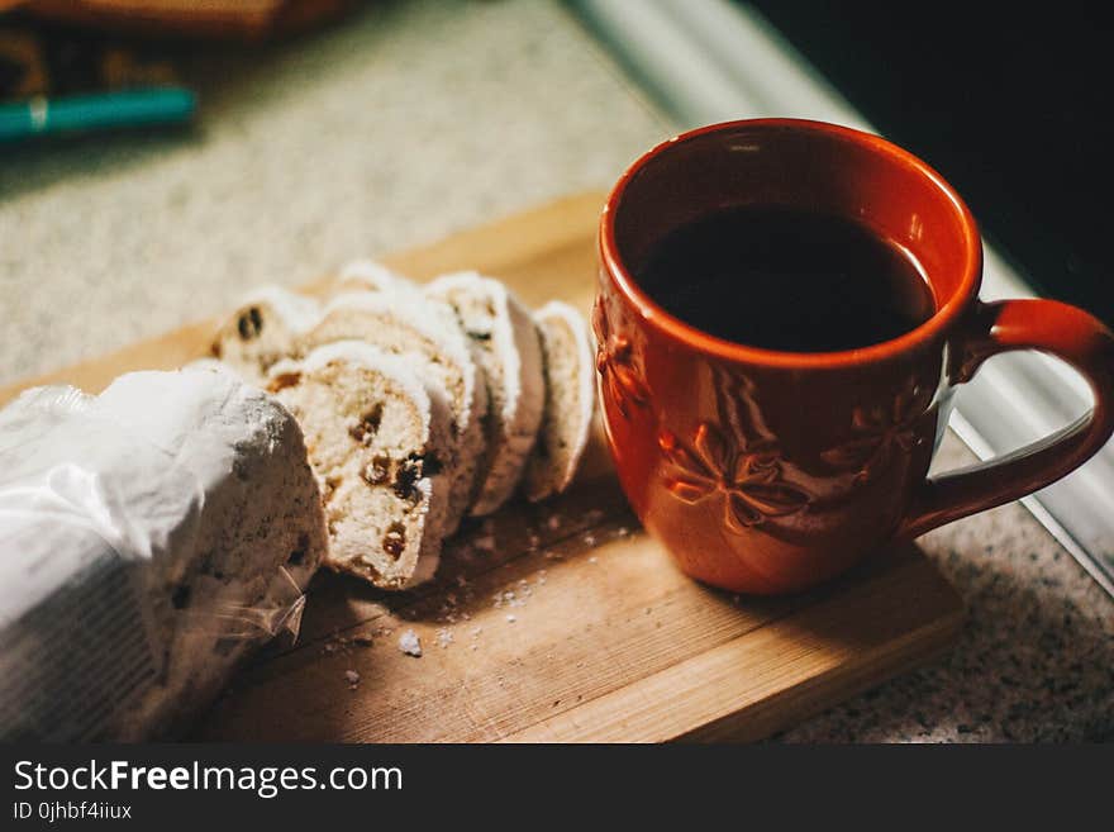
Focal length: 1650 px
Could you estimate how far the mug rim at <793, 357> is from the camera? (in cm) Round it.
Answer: 37 centimeters
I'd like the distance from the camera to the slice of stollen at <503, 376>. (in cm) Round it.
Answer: 47 centimeters
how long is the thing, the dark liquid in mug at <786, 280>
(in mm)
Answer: 73 millimeters
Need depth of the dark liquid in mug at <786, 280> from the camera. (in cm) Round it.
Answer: 42 centimeters
